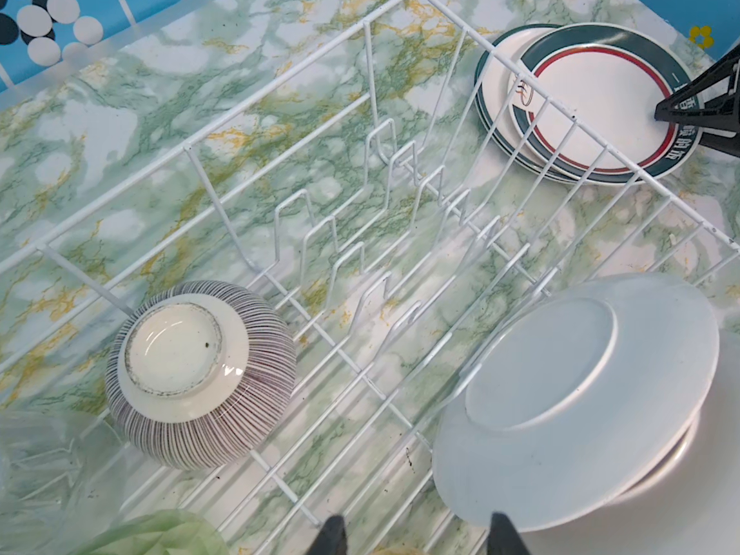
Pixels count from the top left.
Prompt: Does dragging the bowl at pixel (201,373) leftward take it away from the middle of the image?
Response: yes

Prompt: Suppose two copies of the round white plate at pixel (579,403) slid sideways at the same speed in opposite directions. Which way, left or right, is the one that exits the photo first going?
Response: right

